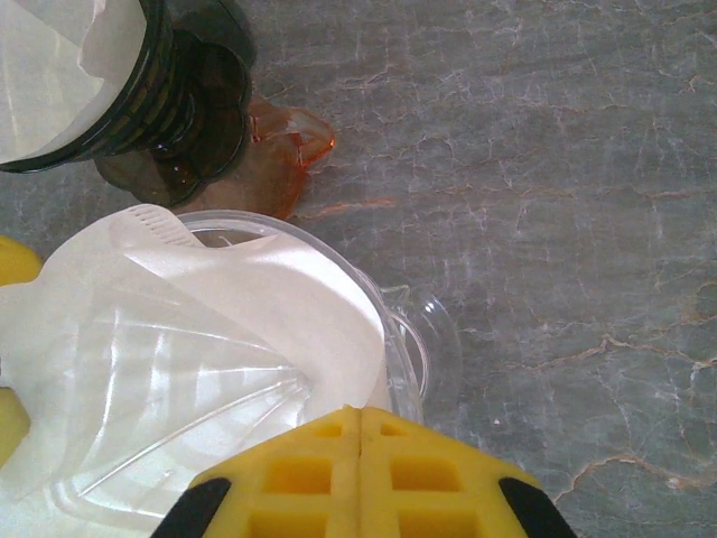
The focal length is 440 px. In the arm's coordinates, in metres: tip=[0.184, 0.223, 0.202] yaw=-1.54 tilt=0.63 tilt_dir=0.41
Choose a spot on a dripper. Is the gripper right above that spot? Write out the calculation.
Dripper: at (417, 336)
Where the gripper would land: (443, 358)
Offset right in the picture ≈ -0.017 m
Offset up in the picture ≈ 0.014 m
Picture right, in the arm's axes = (cos(yaw), sin(yaw)) = (cos(-1.54), sin(-1.54)) = (0.031, -1.000)
Picture up, in the arm's axes = (-sin(yaw), cos(yaw)) = (1.000, 0.031)
Move = offset right · picture right + offset up · picture up = -0.017 · (0.031, -1.000) + 0.014 · (1.000, 0.031) = (0.013, 0.017) m
Target = tip + move = (0.184, 0.223) + (0.013, 0.017) = (0.197, 0.240) m
Distance to move = √(0.013² + 0.017²) = 0.021 m
Lined up (within 0.02 m)? 0.021 ≥ 0.02, so no
